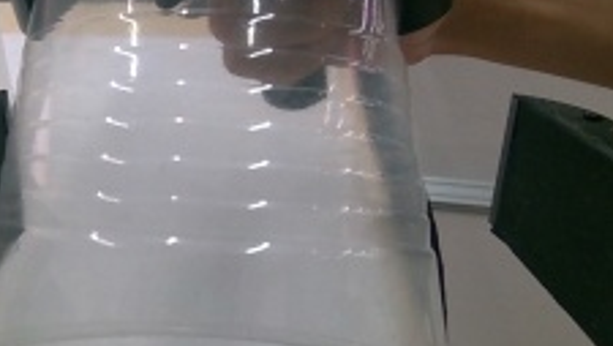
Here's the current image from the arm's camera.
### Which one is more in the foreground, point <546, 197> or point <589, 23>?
point <546, 197>

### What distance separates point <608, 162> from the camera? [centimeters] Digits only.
8.6

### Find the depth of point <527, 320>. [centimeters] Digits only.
102.0

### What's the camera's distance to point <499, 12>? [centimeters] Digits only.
23.7

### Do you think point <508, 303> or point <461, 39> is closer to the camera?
point <461, 39>

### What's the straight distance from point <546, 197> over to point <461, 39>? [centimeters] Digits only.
15.9

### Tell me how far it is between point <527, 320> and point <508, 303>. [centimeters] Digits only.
3.7

